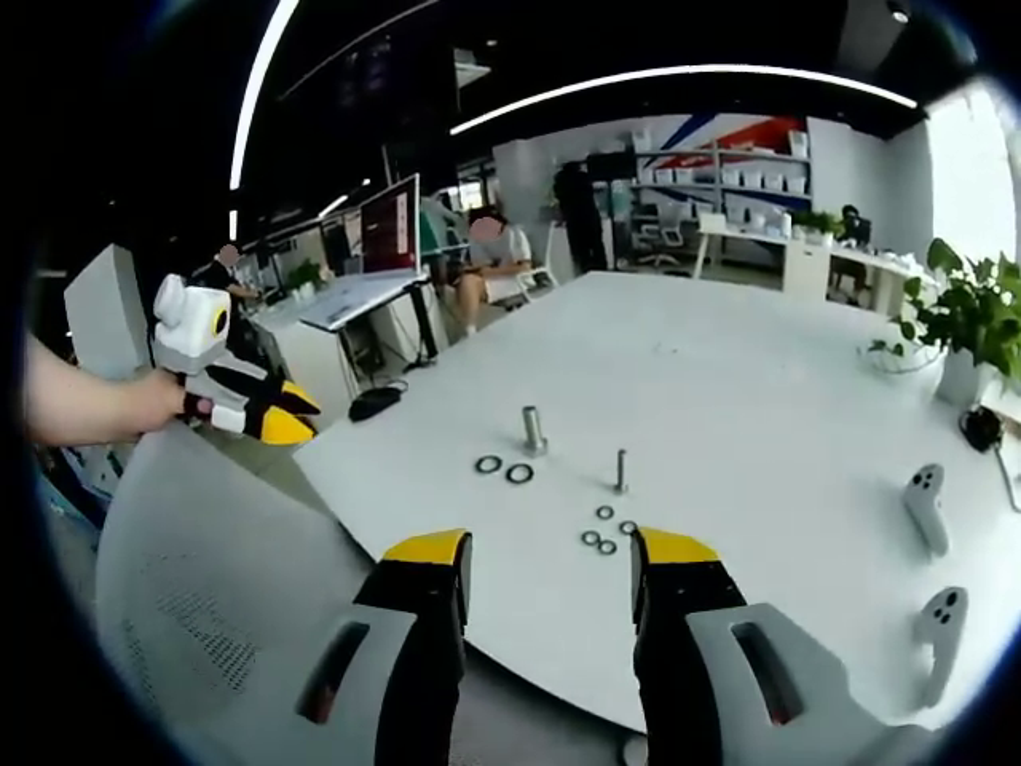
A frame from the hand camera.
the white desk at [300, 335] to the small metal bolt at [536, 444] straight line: 193 cm
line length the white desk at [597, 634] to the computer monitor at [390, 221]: 90 cm
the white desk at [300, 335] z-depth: 167 cm
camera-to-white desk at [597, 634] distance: 21 cm
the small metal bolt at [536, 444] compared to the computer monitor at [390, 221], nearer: the small metal bolt
